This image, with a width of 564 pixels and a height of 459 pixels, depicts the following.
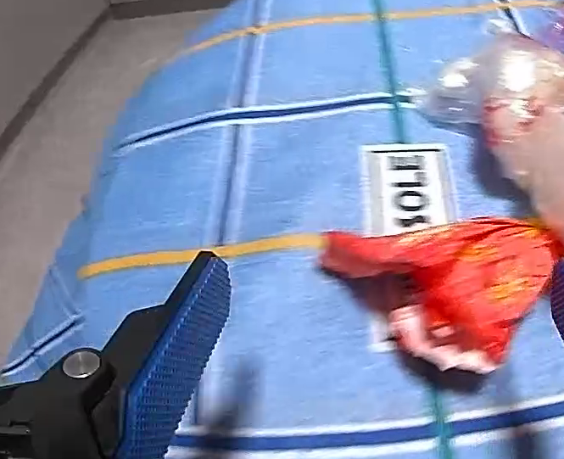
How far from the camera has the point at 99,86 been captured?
150.3cm

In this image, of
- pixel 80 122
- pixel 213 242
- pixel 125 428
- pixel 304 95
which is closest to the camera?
pixel 125 428

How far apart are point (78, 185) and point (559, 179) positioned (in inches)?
49.63

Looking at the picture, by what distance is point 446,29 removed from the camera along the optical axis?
0.277 metres

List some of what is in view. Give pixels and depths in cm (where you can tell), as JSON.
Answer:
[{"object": "blue checked cloth", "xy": [303, 417], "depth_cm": 16.5}, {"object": "crumpled red foil wrapper", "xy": [454, 290], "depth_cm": 14.7}, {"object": "clear crinkled plastic bag", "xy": [548, 146]}]

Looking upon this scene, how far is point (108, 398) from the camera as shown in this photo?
0.080 m

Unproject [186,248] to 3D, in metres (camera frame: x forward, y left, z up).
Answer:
(0.220, 0.041, -0.009)

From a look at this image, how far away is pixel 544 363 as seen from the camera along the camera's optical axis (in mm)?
158

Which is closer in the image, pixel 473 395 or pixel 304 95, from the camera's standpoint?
pixel 473 395

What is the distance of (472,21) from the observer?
0.909 feet

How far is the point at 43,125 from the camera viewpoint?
4.765 ft

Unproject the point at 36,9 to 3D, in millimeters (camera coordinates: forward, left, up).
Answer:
(1376, 784, 612)

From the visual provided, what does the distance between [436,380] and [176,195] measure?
14.1 cm

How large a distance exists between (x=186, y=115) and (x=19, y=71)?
1.371m

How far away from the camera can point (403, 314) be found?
160 mm

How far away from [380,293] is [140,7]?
5.795ft

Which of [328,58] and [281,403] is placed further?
[328,58]

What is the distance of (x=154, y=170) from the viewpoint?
25.7cm
